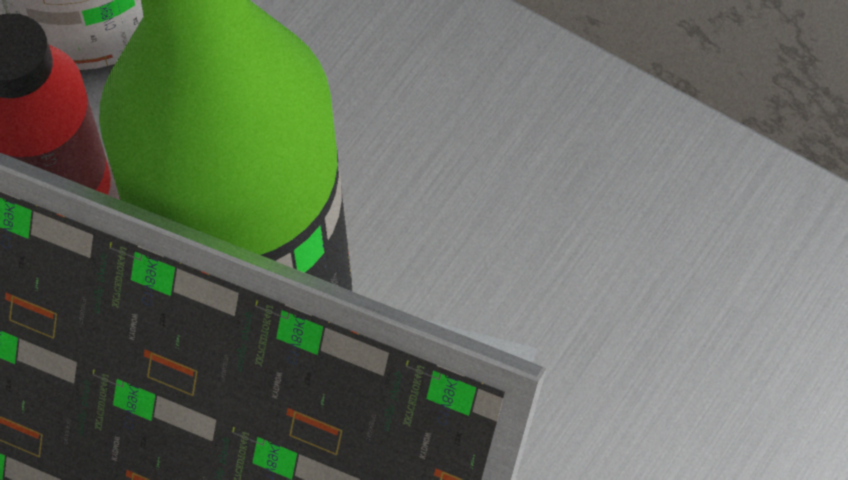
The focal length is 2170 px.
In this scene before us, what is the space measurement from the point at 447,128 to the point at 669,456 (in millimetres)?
173

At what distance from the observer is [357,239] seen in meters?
0.896

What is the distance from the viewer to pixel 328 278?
77.4 cm

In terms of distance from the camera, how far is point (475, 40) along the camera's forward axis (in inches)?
37.03

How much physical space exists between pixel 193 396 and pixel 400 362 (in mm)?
79

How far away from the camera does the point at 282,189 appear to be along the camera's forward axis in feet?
2.281

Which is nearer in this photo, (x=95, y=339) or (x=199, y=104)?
(x=199, y=104)

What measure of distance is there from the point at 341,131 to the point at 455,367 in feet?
0.896

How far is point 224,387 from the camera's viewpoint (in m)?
0.702

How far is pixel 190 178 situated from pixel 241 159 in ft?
0.058

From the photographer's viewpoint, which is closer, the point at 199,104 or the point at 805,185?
the point at 199,104

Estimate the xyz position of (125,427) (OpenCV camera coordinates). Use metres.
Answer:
(-0.100, 0.063, 0.727)

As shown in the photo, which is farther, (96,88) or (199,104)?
(96,88)

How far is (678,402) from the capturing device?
0.859 metres

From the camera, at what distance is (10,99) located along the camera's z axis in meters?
0.824

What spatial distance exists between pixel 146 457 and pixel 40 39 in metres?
0.181

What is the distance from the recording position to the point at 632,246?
2.926 feet

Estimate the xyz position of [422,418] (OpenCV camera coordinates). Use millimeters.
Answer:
(0, 56, 678)

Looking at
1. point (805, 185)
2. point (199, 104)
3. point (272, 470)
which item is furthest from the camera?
point (805, 185)

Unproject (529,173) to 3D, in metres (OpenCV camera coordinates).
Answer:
(0.044, -0.028, 0.909)

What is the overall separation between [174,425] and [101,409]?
0.027 m

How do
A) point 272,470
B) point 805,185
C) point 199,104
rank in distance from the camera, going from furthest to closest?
point 805,185, point 272,470, point 199,104

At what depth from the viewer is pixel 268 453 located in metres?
0.709
